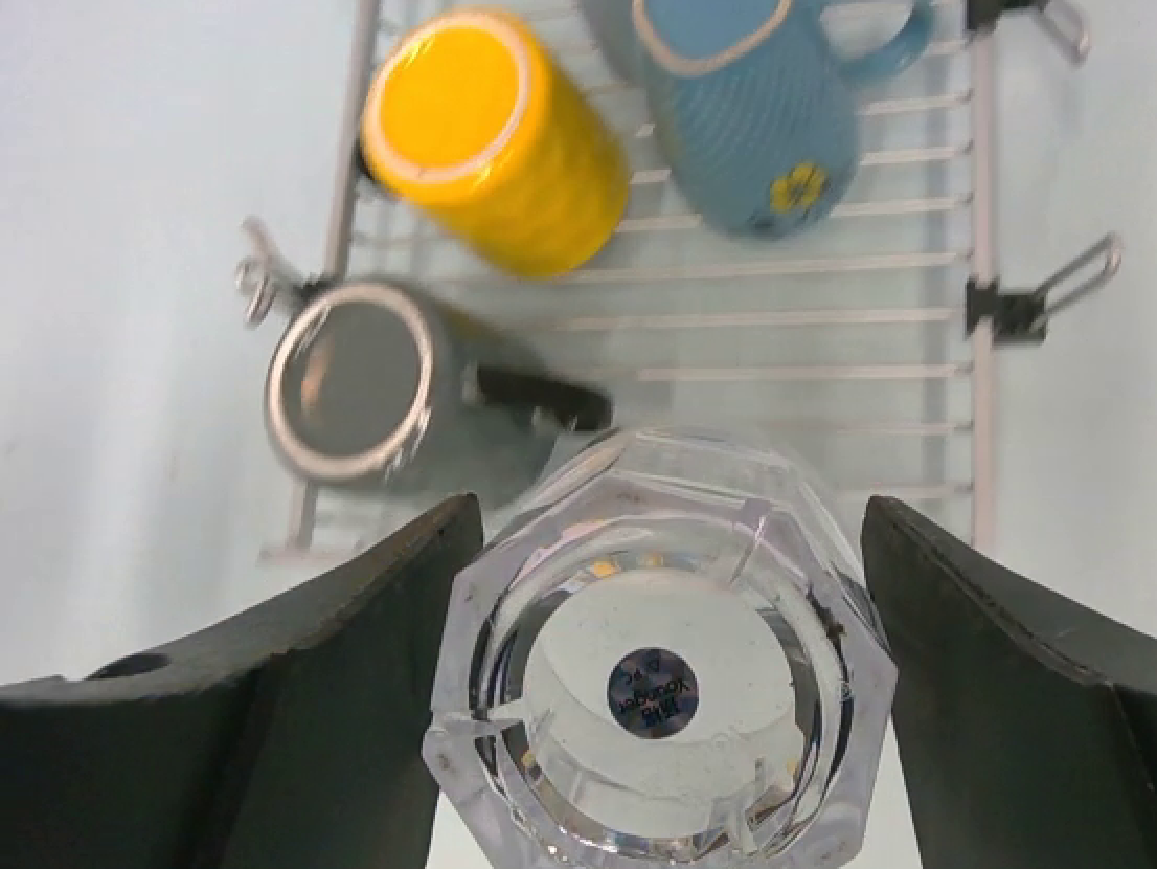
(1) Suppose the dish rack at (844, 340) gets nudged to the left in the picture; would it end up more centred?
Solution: yes
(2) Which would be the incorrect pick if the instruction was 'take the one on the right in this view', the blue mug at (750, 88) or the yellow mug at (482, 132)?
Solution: the yellow mug
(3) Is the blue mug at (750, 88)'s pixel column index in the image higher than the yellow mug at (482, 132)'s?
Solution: yes
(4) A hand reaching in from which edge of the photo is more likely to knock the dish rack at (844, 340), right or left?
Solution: right
